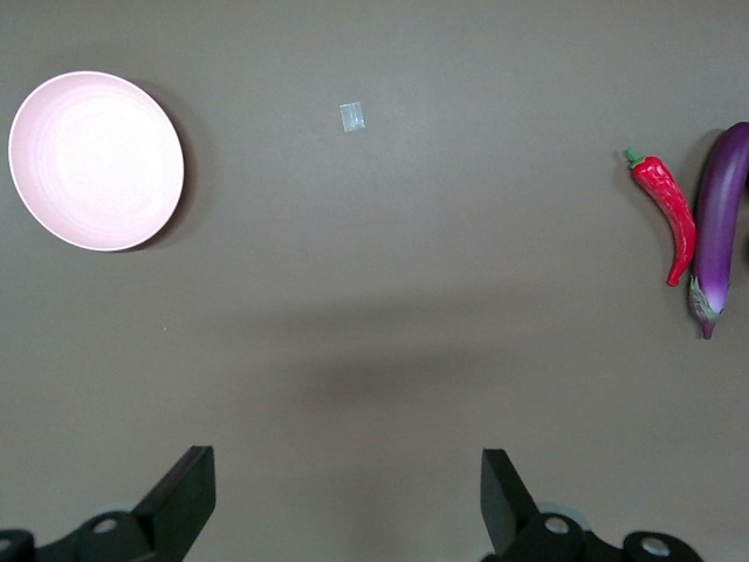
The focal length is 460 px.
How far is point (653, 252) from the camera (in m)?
0.550
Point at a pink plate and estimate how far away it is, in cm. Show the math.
Pixel: (97, 160)
Edge pixels: (96, 72), (96, 249)
Span in the image = 249 - 72 = 177 px
Actual span ~ 20.0 cm
Depth = focal length * actual span / span in the image = 460 * 20.0 / 177 = 52.0 cm
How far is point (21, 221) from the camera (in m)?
0.550
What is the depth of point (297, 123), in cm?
52.2
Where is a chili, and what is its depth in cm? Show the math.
Pixel: (667, 211)
Edge pixels: (648, 156), (686, 269)
Span in the image = sqrt((686 - 648)**2 + (269 - 156)**2) = 119 px
Actual span ~ 14.4 cm
Depth = focal length * actual span / span in the image = 460 * 14.4 / 119 = 55.7 cm
